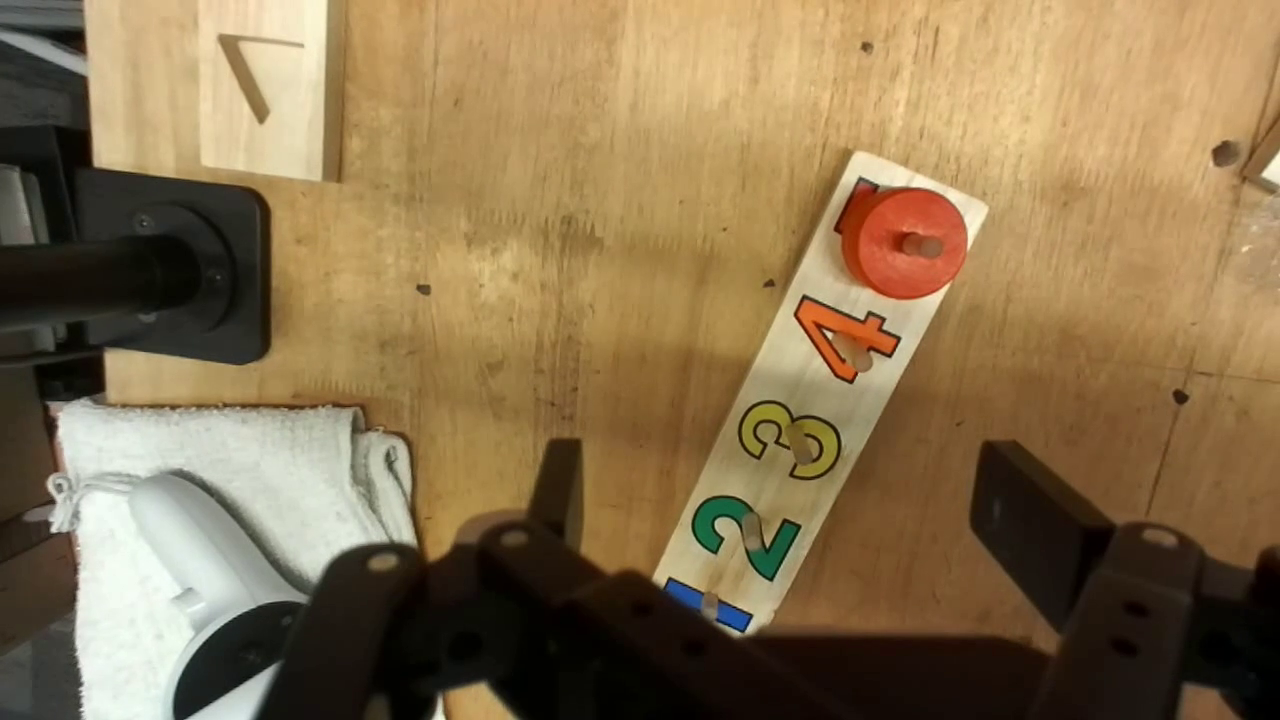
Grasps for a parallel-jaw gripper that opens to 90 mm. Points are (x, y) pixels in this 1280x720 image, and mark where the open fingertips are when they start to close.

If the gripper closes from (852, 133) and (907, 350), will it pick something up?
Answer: Yes

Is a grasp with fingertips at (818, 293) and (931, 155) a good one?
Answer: Yes

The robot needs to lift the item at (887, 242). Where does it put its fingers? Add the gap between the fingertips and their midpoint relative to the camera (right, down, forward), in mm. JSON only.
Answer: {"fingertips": [[810, 235], [971, 201]], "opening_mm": 58, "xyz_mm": [91, -54, 272]}

